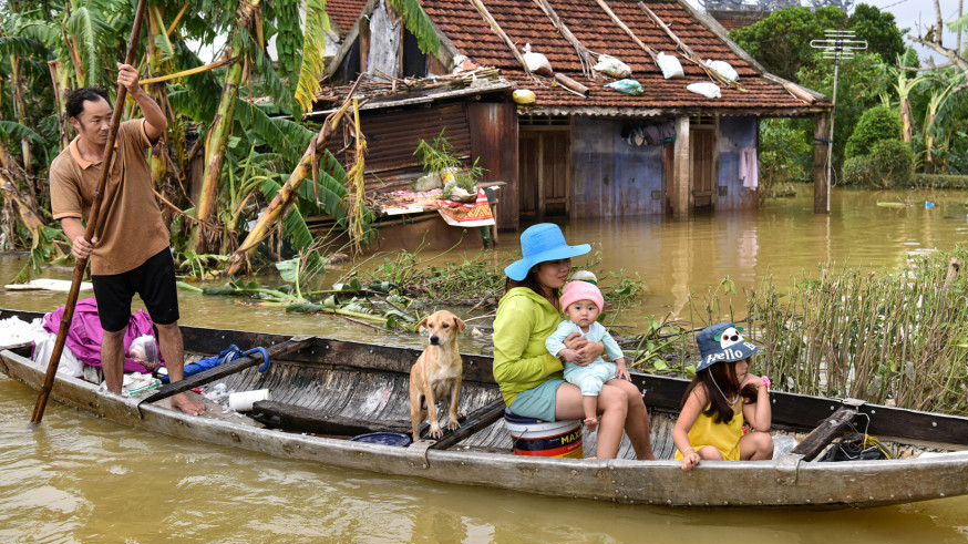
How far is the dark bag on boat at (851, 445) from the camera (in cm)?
400.8
